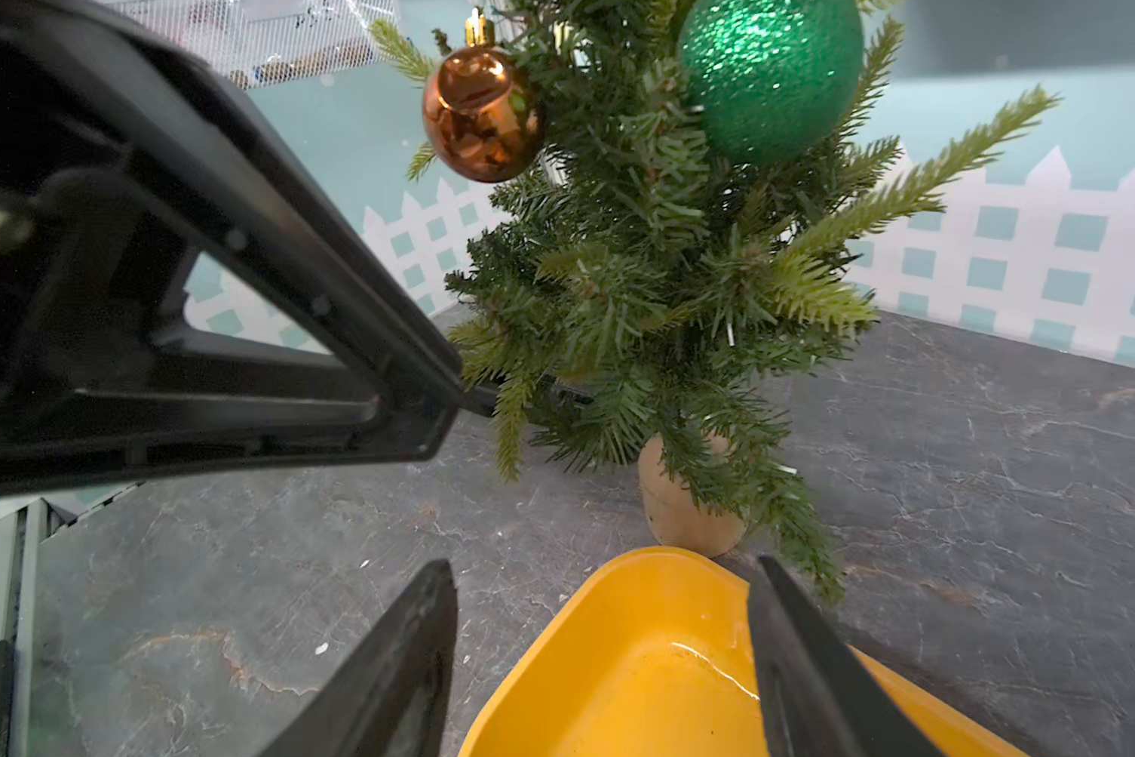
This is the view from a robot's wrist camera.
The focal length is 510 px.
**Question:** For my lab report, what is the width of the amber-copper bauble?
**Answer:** About 42 mm

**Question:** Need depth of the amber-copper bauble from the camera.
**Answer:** About 185 mm

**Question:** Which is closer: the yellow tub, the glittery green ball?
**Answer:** The glittery green ball

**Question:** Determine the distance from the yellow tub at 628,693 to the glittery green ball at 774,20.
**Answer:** About 317 mm

